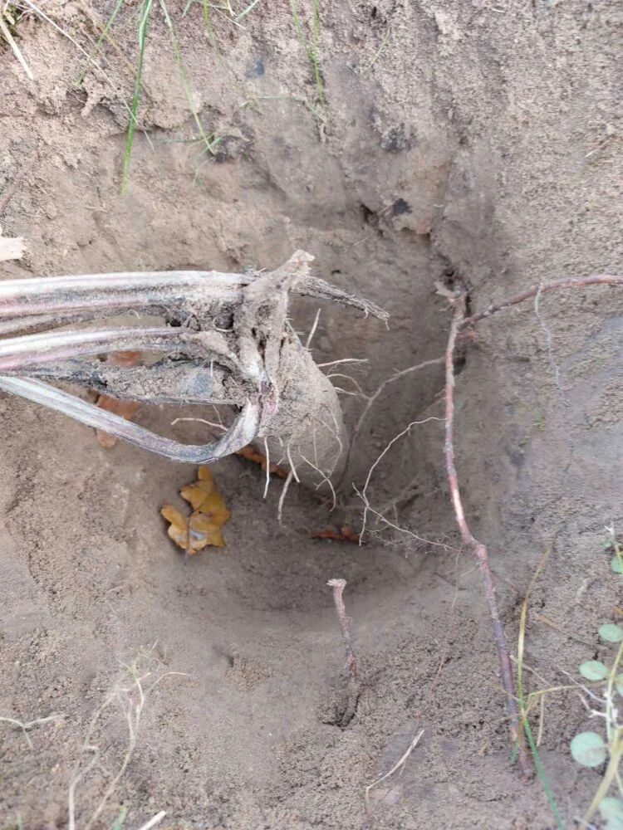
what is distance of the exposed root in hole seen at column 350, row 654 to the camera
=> about 462 mm
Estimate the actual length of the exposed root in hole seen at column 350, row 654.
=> about 82 mm
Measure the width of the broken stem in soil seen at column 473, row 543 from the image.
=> about 8 mm
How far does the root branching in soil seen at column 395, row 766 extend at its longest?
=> about 51 mm
